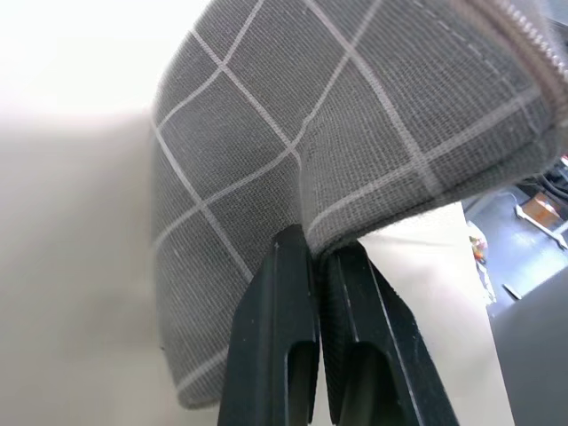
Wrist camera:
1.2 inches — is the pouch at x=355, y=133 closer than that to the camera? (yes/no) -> No.
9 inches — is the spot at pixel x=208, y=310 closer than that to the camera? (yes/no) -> Yes.
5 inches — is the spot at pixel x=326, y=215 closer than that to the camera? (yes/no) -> Yes.
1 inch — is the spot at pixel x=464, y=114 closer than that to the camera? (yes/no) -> No.
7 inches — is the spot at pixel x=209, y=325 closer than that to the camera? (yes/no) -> Yes.
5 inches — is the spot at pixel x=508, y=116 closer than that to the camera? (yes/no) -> Yes.
